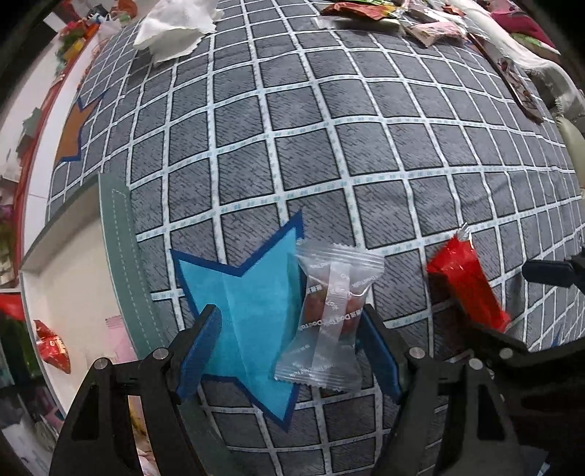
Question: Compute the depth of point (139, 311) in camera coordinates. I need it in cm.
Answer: 11

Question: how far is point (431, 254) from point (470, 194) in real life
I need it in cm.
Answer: 6

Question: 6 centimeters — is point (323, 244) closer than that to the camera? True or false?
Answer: false

